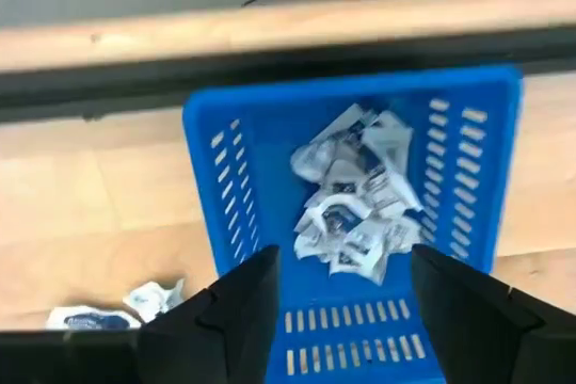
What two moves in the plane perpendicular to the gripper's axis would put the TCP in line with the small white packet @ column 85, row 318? 5.7 in to the left / 3.3 in down
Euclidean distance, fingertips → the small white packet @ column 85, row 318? 7.1 in
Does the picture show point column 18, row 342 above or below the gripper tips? below
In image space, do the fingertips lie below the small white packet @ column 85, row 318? no
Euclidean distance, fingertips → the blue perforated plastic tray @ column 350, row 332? 4.2 in
